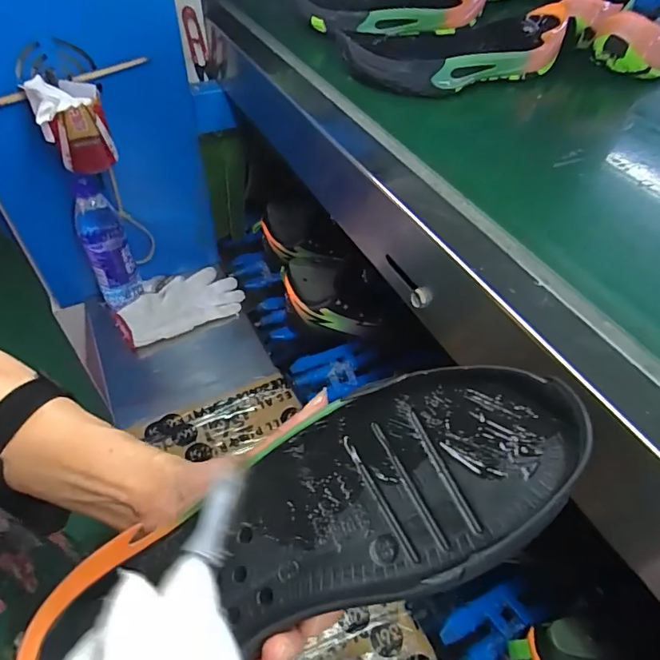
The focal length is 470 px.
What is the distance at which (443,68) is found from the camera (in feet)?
1.559

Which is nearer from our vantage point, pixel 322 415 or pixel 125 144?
pixel 322 415

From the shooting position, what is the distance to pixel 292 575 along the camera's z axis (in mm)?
235

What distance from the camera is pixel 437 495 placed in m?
0.235

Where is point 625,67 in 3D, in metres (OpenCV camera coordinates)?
(0.344, -0.305, 0.548)

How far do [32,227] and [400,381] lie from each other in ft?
2.152

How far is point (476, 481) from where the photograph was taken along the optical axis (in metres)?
0.231

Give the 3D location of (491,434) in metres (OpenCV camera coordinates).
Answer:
(0.081, 0.052, 0.237)

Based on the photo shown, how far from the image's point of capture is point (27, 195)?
63.9 centimetres

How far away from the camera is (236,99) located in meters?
0.628

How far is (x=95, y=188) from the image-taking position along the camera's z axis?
635 millimetres

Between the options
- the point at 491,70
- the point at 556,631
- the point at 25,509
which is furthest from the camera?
the point at 491,70

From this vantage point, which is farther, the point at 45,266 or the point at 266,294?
the point at 266,294

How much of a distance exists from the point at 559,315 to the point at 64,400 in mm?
327

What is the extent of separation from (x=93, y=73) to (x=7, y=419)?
480mm

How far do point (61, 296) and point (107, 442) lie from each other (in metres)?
0.576

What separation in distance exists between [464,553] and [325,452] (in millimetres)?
87

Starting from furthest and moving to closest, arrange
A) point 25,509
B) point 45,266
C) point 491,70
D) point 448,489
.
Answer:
point 45,266, point 491,70, point 25,509, point 448,489

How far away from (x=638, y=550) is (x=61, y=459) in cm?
54.0

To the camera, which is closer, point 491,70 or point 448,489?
point 448,489

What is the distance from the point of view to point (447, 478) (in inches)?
9.34

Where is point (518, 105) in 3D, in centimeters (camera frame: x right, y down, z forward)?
(22.2, -26.5, 55.4)

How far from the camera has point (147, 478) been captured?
0.951ft
